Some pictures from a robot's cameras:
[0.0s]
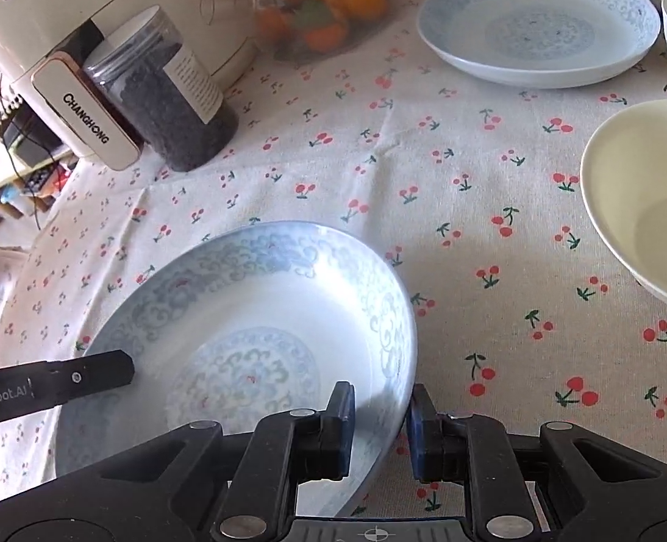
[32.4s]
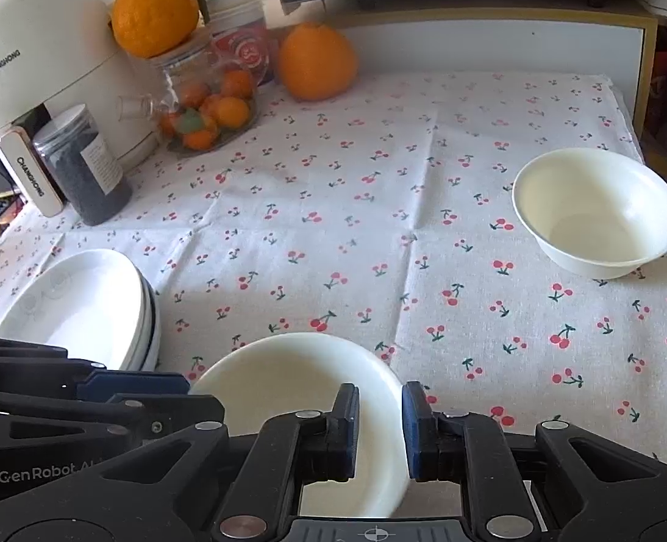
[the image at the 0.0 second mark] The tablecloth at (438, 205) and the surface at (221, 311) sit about twelve centimetres from each other.
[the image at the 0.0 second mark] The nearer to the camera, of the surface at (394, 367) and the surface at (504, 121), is the surface at (394, 367).
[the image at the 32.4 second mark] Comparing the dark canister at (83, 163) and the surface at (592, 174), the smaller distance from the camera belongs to the surface at (592, 174).
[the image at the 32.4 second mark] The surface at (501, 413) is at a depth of twenty-two centimetres.
